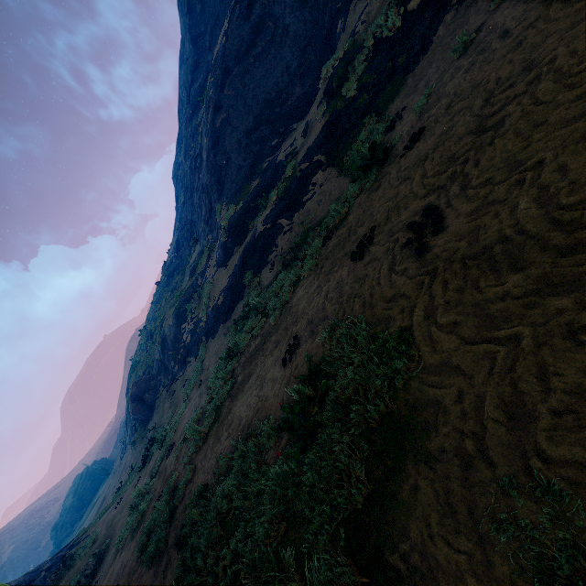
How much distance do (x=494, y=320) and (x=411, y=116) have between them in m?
7.25

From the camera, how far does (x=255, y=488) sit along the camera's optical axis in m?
4.07

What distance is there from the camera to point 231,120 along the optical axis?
62.8 ft

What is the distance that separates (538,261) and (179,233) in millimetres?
38023

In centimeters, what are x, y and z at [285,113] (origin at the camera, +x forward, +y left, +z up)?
(1703, 45, 1046)

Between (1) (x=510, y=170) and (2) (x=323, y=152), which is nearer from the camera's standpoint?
(1) (x=510, y=170)

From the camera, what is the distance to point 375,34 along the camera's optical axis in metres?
10.3

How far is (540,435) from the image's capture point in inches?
68.4

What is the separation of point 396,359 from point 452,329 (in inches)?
25.3

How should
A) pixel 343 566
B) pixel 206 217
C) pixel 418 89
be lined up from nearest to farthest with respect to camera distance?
pixel 343 566 < pixel 418 89 < pixel 206 217

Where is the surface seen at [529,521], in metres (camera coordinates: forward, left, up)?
(1.58, -1.27, -1.23)

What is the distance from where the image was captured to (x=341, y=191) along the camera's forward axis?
392 inches

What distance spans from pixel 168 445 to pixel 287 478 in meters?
12.0

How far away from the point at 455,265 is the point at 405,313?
762mm

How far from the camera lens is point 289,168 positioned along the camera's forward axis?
1323 cm

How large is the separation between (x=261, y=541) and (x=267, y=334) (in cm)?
535

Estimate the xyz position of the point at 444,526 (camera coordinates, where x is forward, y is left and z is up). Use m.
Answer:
(1.93, -1.00, -1.54)

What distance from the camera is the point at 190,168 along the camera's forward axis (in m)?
30.5

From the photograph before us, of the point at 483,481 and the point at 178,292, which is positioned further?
the point at 178,292

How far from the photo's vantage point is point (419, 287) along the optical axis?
352 cm

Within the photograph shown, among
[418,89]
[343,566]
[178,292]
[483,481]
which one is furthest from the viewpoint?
[178,292]

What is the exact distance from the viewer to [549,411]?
176cm

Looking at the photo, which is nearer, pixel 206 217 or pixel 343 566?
pixel 343 566
